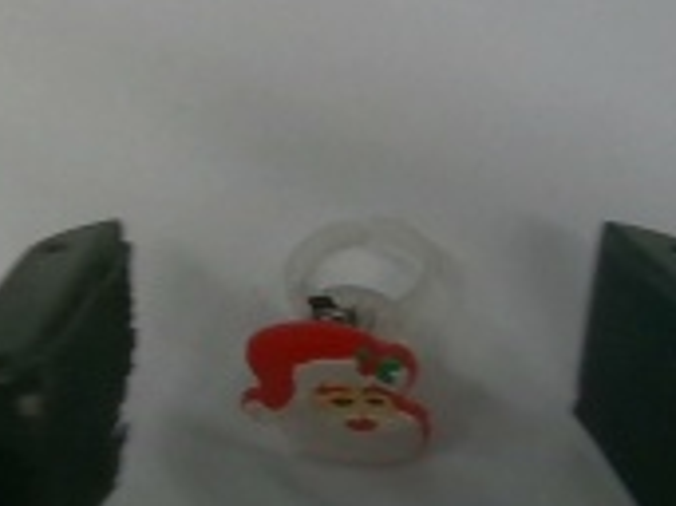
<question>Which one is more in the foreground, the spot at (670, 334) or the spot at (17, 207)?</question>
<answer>the spot at (670, 334)</answer>
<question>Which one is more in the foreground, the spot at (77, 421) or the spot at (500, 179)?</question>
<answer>the spot at (77, 421)</answer>
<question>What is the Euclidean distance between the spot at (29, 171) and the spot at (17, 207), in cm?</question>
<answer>0.6 centimeters</answer>
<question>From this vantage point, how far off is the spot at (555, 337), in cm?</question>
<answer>12.2 centimeters</answer>
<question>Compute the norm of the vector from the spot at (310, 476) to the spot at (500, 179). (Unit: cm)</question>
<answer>5.3 centimeters</answer>
